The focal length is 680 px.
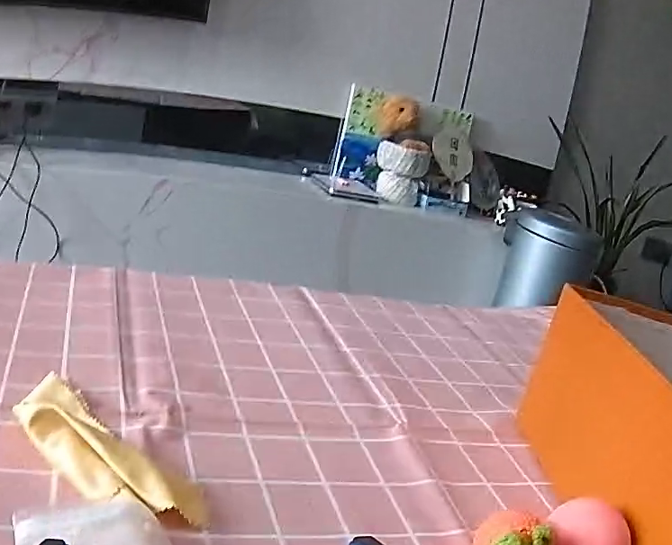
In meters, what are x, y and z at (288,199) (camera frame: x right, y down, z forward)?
(-0.113, -0.182, 1.663)

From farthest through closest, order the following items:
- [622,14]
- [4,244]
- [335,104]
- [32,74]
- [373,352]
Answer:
[622,14] > [335,104] > [32,74] > [4,244] > [373,352]

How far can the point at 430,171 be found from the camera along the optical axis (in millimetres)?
1903

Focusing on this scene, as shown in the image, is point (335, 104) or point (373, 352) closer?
point (373, 352)

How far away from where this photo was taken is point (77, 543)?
0.842 feet

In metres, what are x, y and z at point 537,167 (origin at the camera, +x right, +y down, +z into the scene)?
(0.662, -0.355, 2.126)

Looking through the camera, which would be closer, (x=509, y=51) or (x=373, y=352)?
(x=373, y=352)

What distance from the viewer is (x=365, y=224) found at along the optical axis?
5.736ft

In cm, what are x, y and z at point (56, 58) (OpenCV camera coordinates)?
(-70.1, -59.2, 160.7)

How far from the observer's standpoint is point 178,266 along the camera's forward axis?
5.376 feet

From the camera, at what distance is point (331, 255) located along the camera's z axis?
5.744ft

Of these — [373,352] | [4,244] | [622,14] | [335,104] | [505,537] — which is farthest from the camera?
[622,14]

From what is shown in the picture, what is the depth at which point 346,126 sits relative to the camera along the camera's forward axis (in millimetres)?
1886

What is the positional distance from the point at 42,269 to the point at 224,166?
1.25 meters

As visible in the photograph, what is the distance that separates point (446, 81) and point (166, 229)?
3.098ft

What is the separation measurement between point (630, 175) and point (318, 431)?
2156 mm

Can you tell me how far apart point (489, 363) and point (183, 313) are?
286mm

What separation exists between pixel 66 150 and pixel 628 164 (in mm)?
1828

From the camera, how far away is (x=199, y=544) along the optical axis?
11.98 inches

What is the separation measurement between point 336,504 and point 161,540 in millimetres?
120

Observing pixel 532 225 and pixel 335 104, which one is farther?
pixel 335 104

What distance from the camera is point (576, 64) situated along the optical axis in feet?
6.69

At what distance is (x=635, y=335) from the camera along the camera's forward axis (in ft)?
1.65
